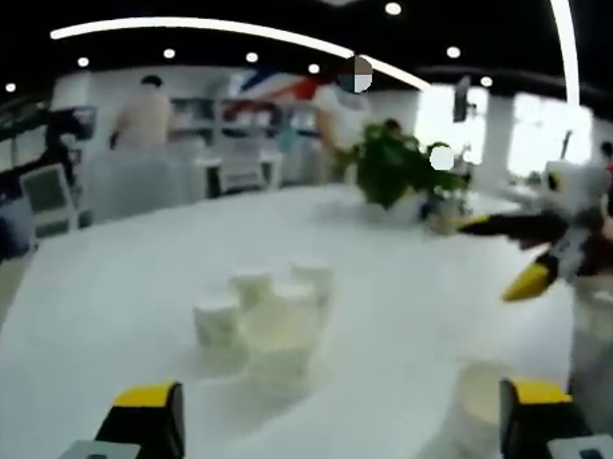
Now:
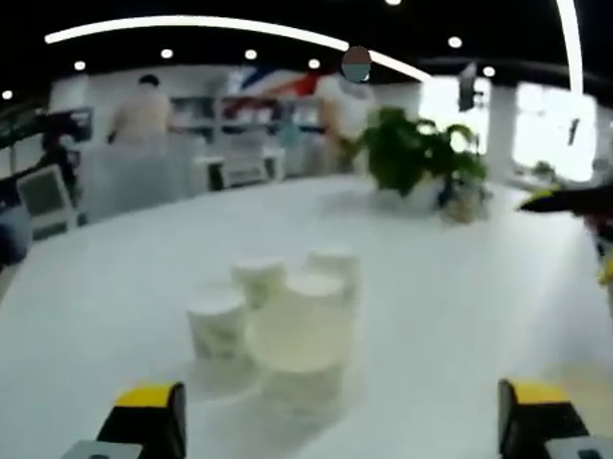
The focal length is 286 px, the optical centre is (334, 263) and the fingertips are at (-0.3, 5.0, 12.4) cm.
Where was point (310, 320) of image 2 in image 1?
[289, 319]
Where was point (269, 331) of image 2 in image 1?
[259, 327]
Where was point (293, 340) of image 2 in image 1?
[275, 333]
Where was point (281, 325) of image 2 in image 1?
[267, 322]
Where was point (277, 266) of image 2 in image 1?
[267, 276]
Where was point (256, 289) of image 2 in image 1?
[248, 294]
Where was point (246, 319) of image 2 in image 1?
[240, 317]
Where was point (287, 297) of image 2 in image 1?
[274, 301]
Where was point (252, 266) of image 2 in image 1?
[245, 275]
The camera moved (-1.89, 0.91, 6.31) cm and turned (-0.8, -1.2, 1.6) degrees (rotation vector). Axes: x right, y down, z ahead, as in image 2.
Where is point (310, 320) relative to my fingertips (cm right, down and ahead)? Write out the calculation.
Match in image 1: (289, 319)
Lens distortion: too large to triangulate
Depth by eye ≈ 20.3 cm
Right of the camera = (x - centre x) × depth / focal length = (310 - 334) × 20.3 / 286 = -1.7 cm
Down from the camera = (y - centre y) × depth / focal length = (320 - 263) × 20.3 / 286 = 4.0 cm
From the fingertips = (right, down, depth) - fingertips = (-1.7, 4.0, 20.3) - (-0.3, 5.0, 12.4) = (-1.4, -1.0, 7.9) cm
Would closing now pinch that exact spot? no
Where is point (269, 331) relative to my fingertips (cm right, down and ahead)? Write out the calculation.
Match in image 1: (259, 327)
Lens distortion: small
Without the rotation = (259, 327) rotated by (0.8, 1.2, -1.6) degrees = (267, 324)
Parallax in y = 324 - 331 = -7 px, too small to triangulate
Depth by eye ≈ 19.0 cm
Right of the camera ≈ -4.5 cm
Down from the camera ≈ 4.7 cm
From the fingertips = (right, down, depth) - fingertips = (-4.5, 4.7, 19.0) - (-0.3, 5.0, 12.4) = (-4.2, -0.3, 6.6) cm
Would closing now pinch that exact spot? no
